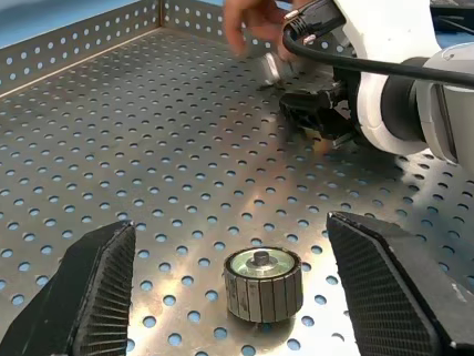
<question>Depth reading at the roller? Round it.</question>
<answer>0.19 metres</answer>
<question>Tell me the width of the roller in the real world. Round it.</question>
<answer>0.03 metres</answer>
